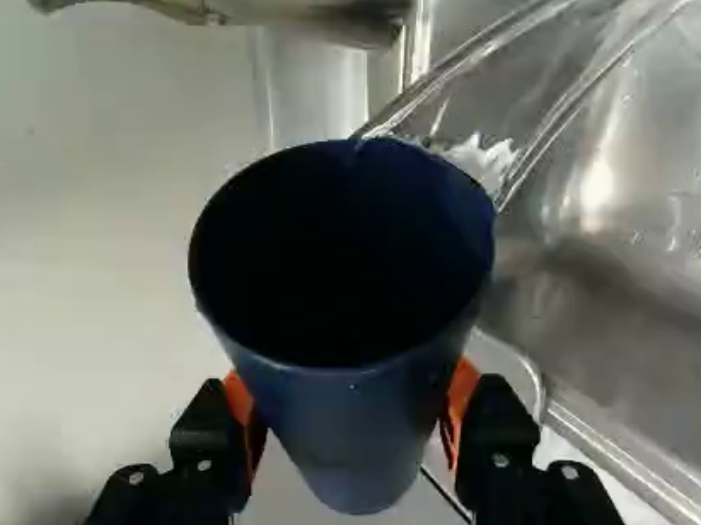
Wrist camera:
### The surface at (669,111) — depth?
about 39.6 cm

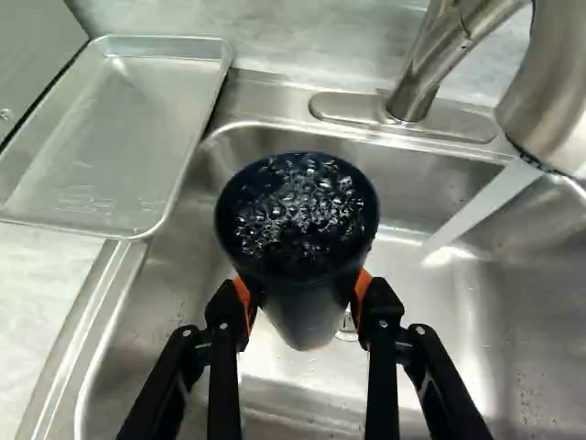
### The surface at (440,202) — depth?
about 37.7 cm

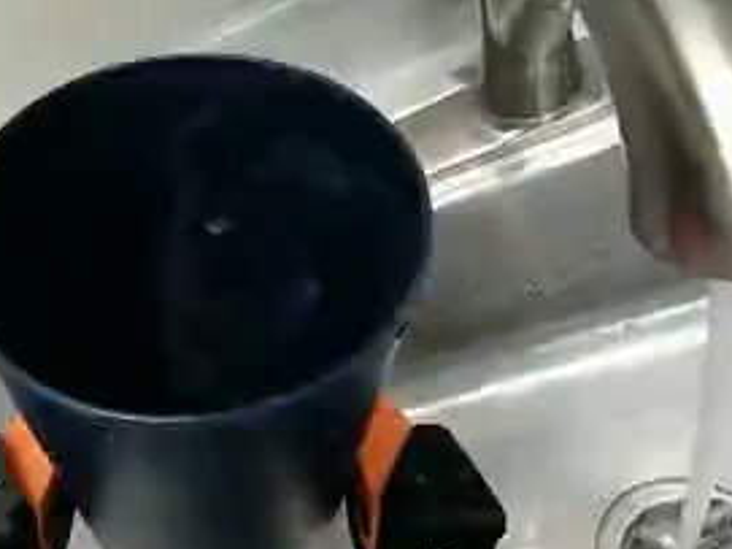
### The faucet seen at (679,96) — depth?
about 19.2 cm

